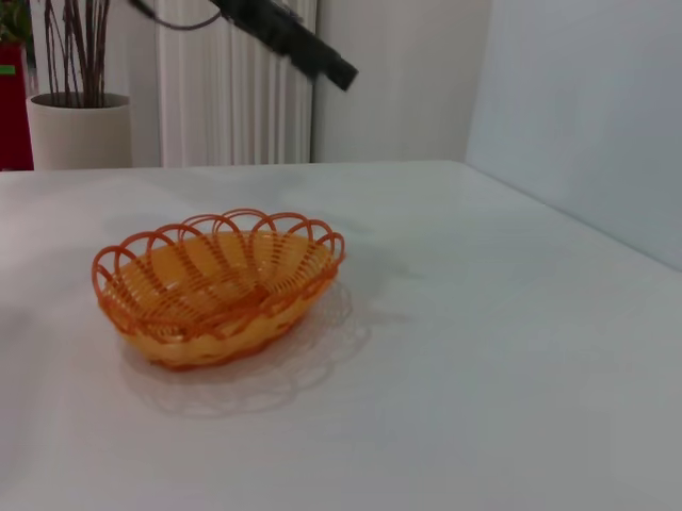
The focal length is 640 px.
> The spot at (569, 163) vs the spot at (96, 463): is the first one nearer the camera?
no
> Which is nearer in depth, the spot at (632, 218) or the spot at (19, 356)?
spot at (19, 356)
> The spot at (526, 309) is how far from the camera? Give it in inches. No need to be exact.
19
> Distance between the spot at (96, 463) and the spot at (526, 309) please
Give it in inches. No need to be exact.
12
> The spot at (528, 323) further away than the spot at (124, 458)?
yes
